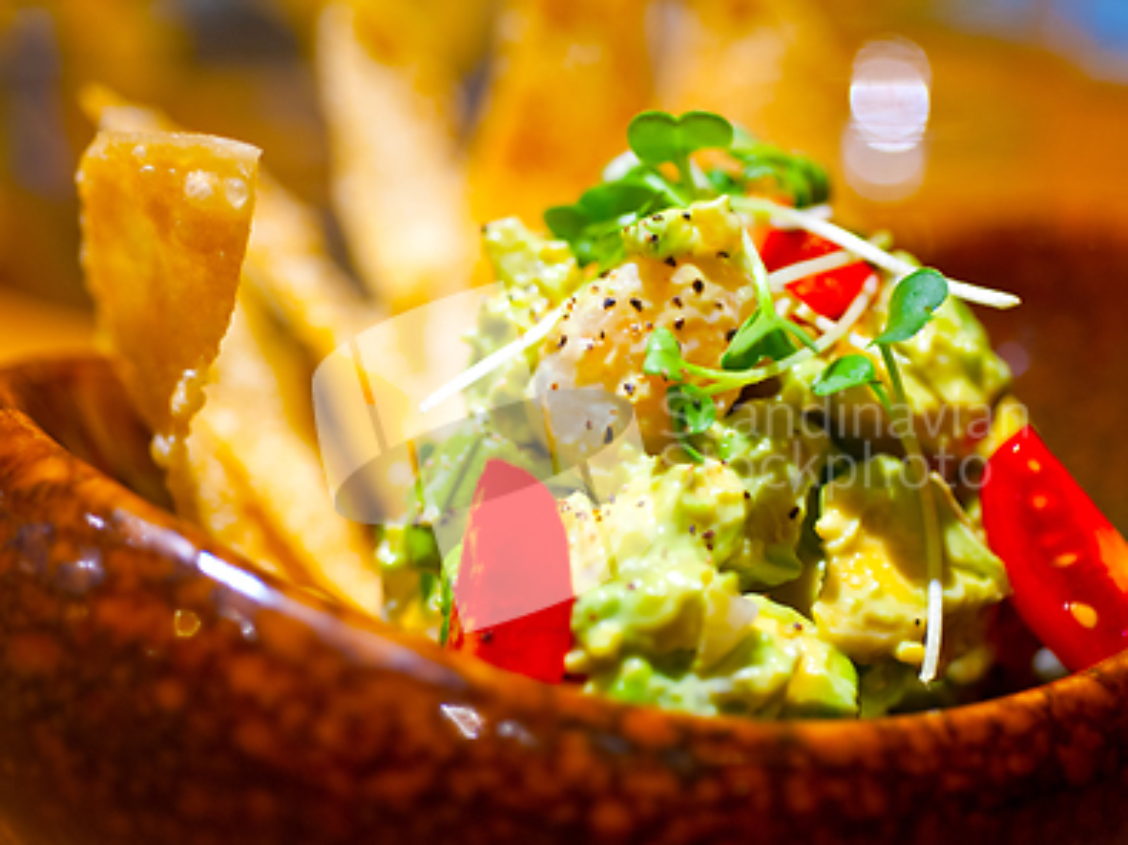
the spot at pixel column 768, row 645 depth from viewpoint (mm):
182
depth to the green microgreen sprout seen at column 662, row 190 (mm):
217
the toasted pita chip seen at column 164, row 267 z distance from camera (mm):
204
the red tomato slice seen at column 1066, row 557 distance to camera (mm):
202
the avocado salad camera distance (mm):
195
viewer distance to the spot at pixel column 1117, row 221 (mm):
276
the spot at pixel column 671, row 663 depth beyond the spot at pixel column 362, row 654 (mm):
26
